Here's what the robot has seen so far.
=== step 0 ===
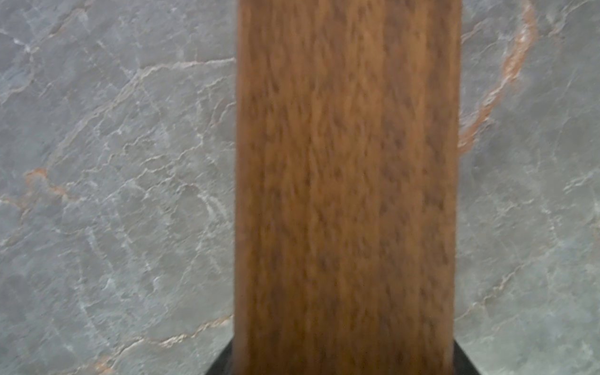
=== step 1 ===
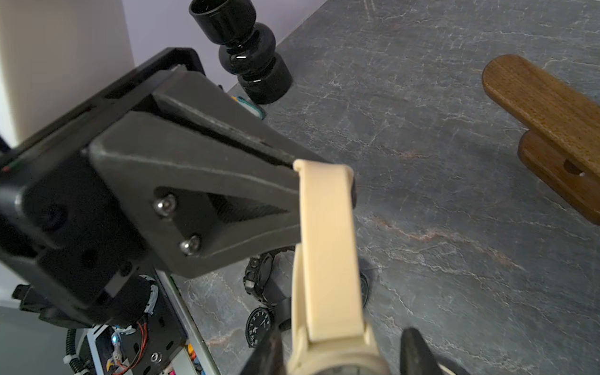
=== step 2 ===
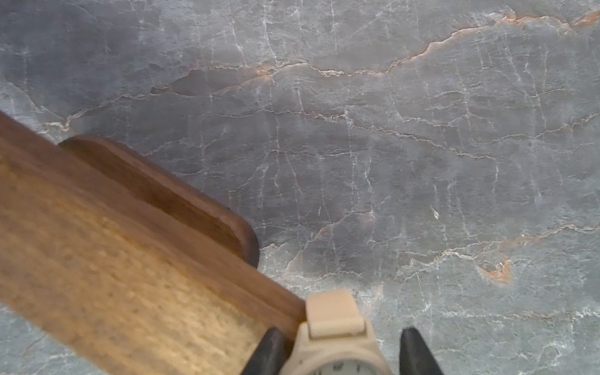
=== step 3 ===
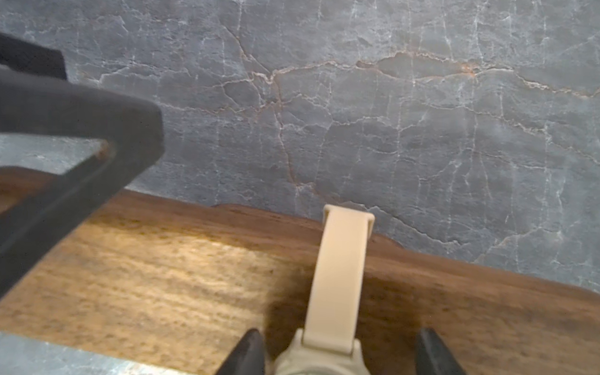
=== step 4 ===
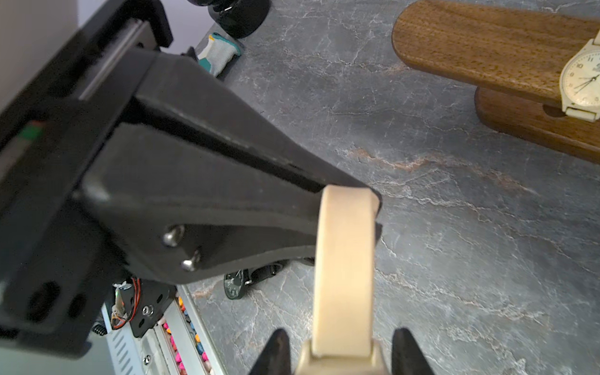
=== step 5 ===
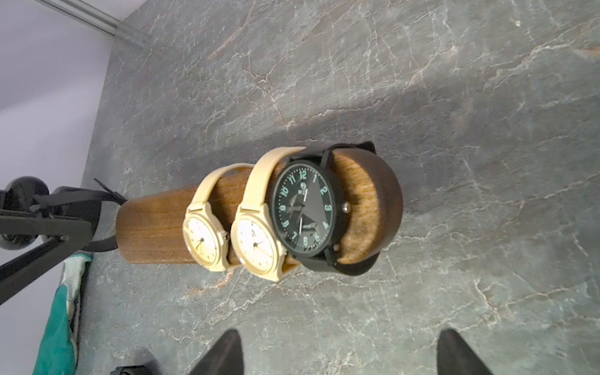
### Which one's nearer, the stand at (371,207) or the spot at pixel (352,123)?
The stand at (371,207)

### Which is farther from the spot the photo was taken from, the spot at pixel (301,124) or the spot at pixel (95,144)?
The spot at pixel (95,144)

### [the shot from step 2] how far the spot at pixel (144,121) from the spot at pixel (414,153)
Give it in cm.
16.5 centimetres

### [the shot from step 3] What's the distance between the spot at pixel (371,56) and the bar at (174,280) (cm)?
15.8 centimetres

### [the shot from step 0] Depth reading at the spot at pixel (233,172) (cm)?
15.9 centimetres

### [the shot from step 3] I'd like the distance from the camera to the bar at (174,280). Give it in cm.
10.5 centimetres

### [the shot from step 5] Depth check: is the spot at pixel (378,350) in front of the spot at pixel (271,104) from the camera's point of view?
Yes

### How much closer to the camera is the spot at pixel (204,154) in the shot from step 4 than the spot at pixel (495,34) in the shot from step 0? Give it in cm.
4.0 centimetres

